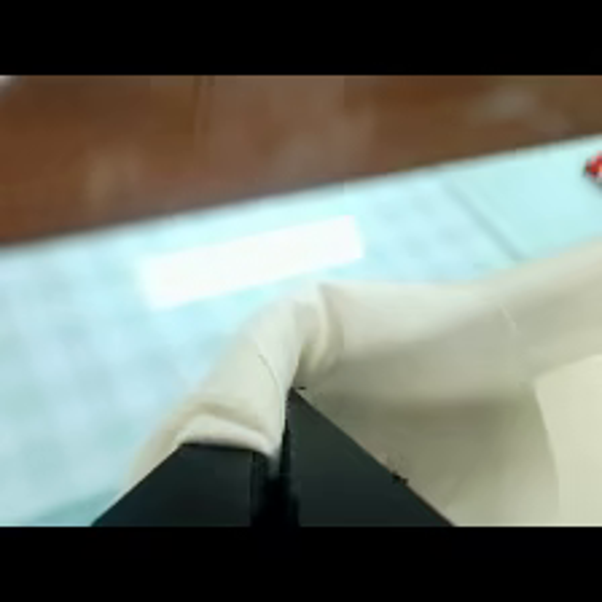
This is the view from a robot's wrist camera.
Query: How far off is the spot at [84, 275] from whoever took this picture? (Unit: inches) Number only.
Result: 31.5
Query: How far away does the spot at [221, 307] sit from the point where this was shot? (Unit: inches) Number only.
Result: 32.2
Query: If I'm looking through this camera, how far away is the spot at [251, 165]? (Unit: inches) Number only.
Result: 39.1
